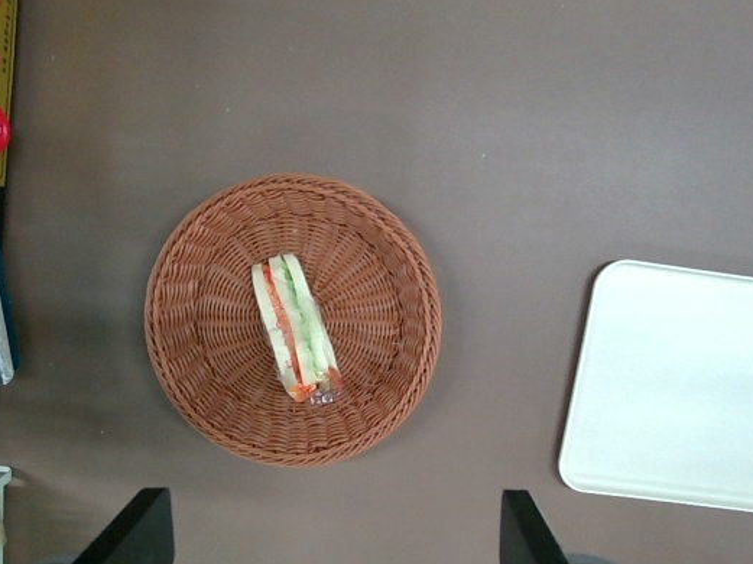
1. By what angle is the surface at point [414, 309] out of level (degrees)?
~59 degrees.
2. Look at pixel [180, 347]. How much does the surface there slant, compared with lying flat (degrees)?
~54 degrees.
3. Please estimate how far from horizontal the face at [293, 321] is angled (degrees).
~38 degrees.
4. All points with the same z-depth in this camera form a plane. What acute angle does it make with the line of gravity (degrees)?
~84 degrees.
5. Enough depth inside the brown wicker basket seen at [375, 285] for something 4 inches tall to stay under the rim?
No.
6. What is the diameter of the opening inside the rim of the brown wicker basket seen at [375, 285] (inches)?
~11 inches.
